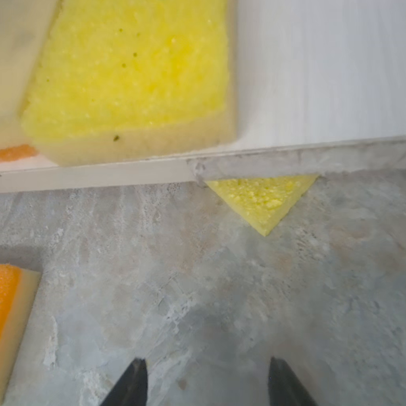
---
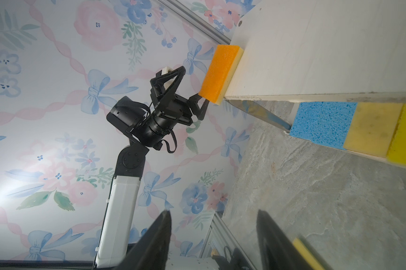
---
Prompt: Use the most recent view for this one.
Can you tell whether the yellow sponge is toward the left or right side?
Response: right

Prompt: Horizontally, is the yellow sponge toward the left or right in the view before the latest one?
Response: left

